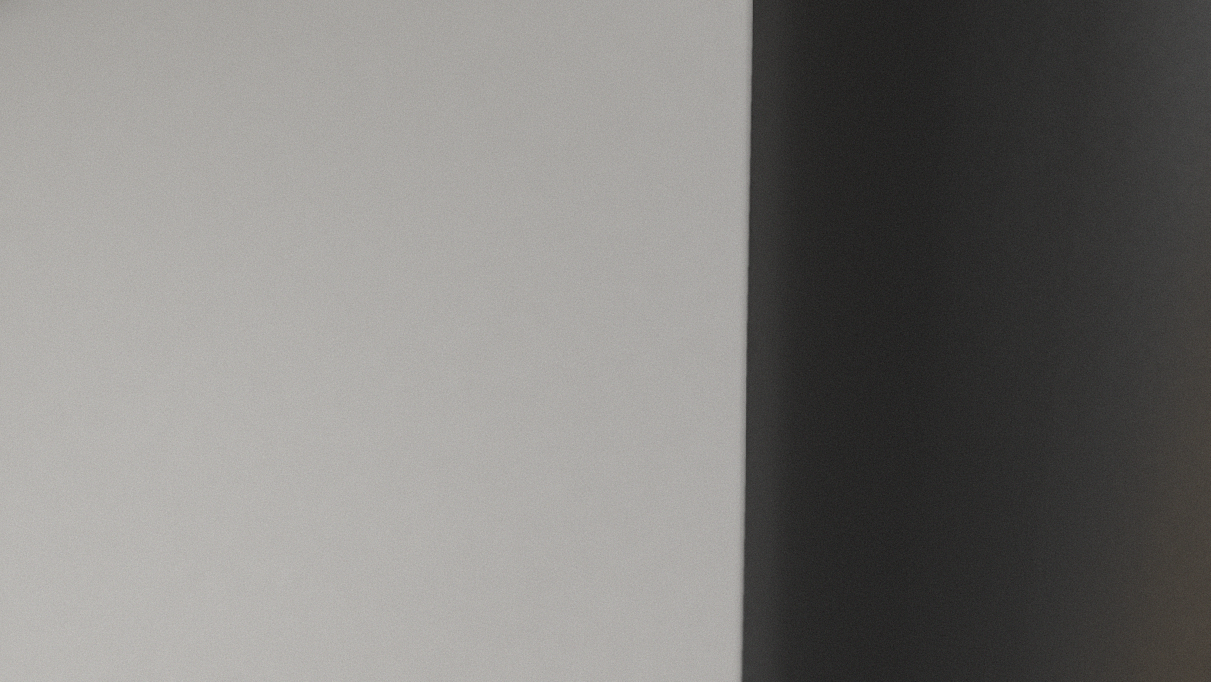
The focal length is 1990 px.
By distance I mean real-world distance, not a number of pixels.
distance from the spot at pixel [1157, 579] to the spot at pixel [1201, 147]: 2.0 inches
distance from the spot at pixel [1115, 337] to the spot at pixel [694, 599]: 71.3 inches
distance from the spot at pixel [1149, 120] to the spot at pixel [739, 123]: 102.0 inches
